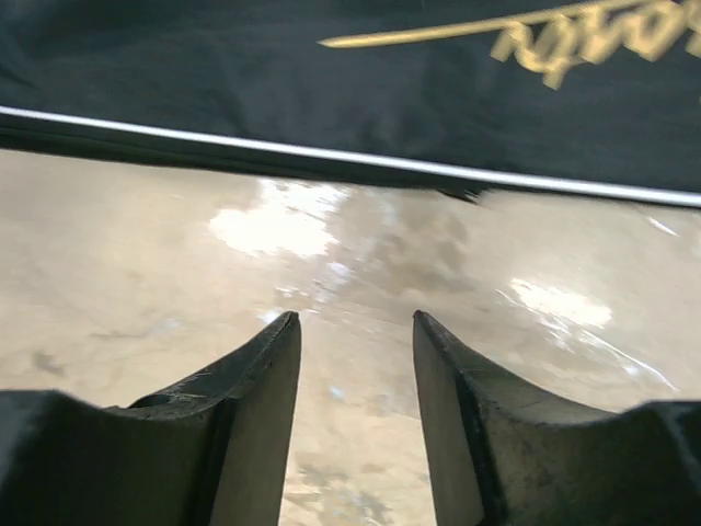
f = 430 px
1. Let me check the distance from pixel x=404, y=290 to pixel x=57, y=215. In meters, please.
0.192 m
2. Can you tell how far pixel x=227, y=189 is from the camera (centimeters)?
20.8 cm
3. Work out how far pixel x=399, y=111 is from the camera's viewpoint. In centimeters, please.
15.5 cm
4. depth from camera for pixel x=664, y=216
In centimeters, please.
17.3 cm
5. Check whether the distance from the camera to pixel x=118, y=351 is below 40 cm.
yes
